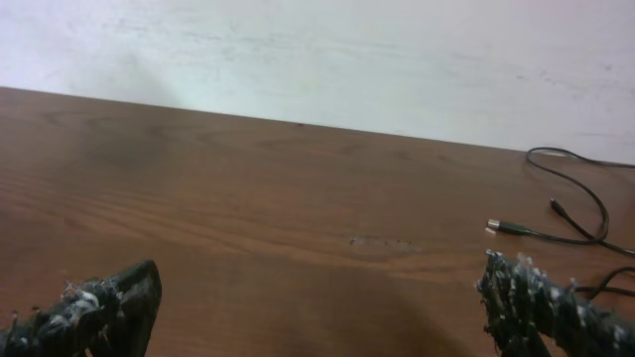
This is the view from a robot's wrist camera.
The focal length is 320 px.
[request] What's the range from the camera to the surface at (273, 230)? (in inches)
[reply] 14.2in
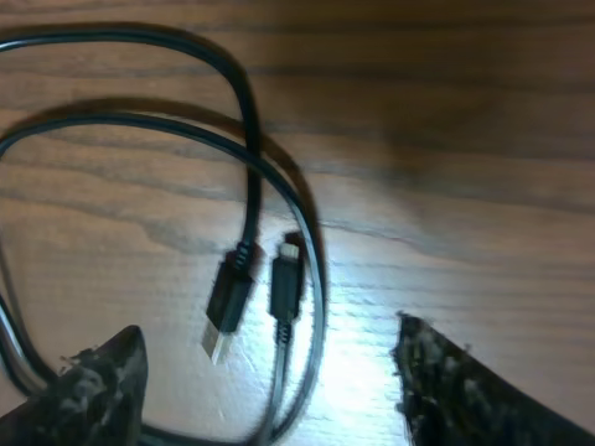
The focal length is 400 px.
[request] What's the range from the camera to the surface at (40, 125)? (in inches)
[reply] 5.5in
